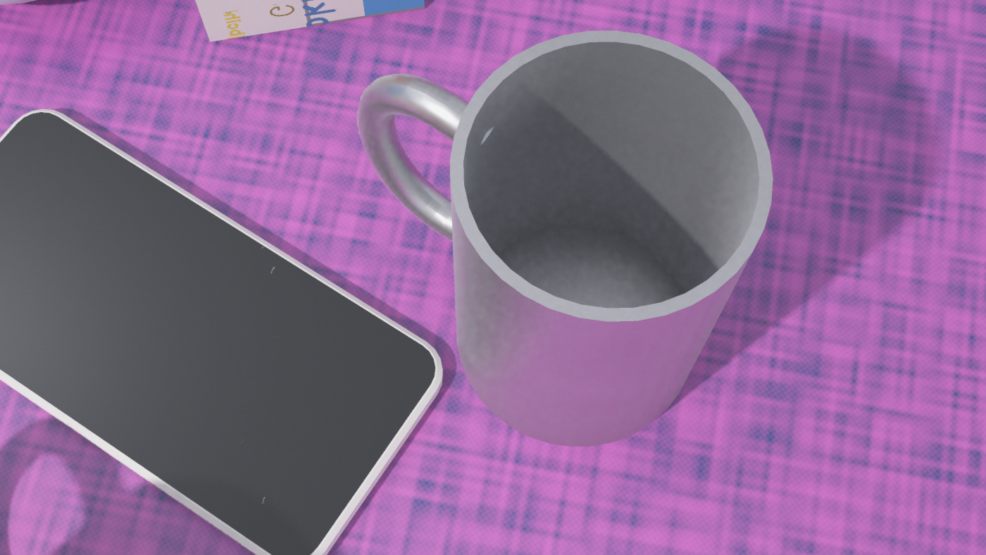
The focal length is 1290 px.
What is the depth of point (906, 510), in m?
0.37
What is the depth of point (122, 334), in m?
0.37
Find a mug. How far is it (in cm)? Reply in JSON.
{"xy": [584, 220], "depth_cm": 39.0}
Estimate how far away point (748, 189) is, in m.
0.29
